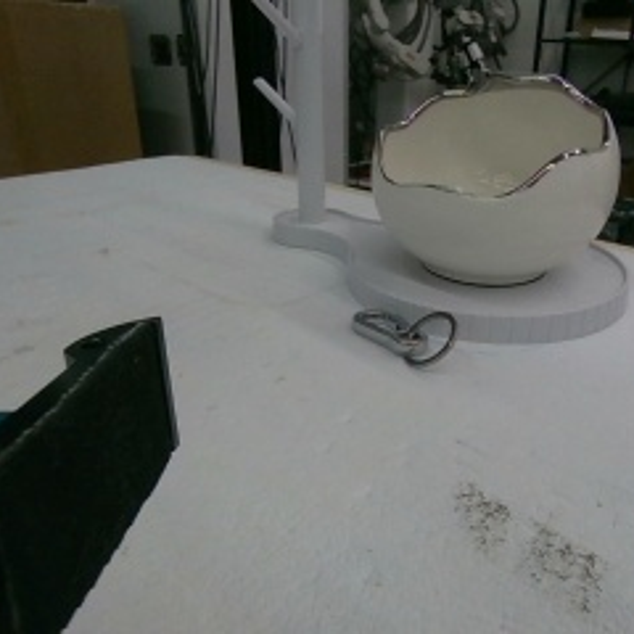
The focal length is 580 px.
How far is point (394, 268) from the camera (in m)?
0.342
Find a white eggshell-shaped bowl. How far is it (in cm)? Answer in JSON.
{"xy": [497, 165], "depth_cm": 36.3}
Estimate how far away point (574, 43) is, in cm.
284.2
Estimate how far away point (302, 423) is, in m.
0.225
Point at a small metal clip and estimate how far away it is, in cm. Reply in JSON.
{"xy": [381, 326], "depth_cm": 30.0}
